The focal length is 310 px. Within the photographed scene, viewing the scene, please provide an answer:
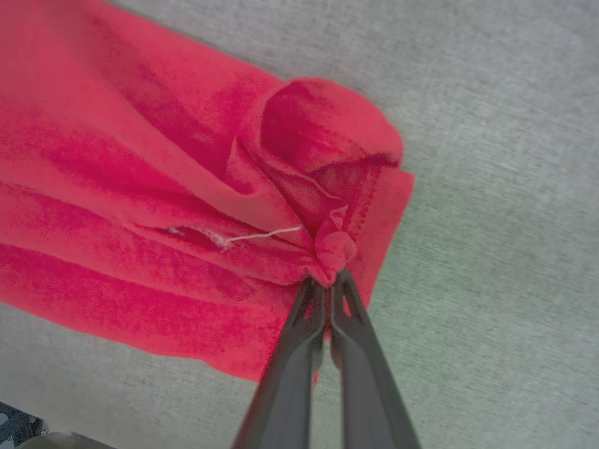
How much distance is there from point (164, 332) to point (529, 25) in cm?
18.5

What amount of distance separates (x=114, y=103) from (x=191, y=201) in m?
0.041

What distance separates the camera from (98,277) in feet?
0.429

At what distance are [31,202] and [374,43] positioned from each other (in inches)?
5.57

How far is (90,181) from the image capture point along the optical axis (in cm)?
11.3

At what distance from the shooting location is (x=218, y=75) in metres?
0.106

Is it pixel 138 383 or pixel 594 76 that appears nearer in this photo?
pixel 594 76

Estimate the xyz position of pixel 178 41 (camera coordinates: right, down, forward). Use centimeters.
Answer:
(-4.2, -6.4, 10.8)

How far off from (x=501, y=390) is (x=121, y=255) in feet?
0.548

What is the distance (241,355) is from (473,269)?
0.100 meters

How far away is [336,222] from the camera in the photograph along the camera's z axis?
0.108 m

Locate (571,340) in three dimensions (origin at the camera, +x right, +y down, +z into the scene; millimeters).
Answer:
(113, 48, 118)

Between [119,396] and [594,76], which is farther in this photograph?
[119,396]

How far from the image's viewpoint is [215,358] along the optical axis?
133mm

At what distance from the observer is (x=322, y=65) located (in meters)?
0.109

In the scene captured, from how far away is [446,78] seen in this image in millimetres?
107

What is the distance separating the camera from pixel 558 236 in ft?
0.366

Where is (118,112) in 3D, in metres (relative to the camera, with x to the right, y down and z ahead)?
(-0.061, -0.038, 0.106)

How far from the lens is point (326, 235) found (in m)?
0.105

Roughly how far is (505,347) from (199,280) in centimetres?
12.8
